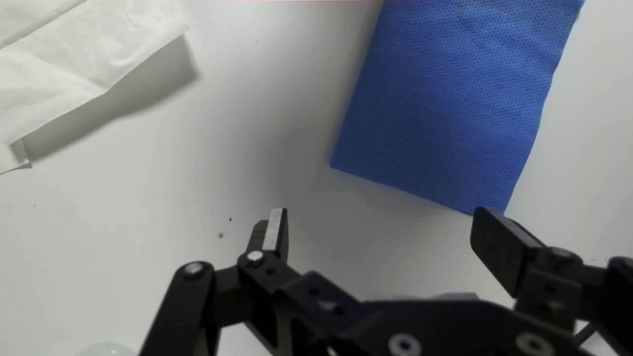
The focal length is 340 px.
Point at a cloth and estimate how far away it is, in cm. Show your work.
Position in the image: (438, 131)
Endpoints: (368, 53), (541, 112)
Size in the image = sqrt((541 - 368)^2 + (112 - 53)^2) = 183 px
Actual size ≈ 19.8 cm
Distance from the camera = focal length * actual size / size in the image = 340 * 19.8 / 183 = 36.8 cm
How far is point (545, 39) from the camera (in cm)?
36.0
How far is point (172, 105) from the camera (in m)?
0.335
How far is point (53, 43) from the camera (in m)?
0.313
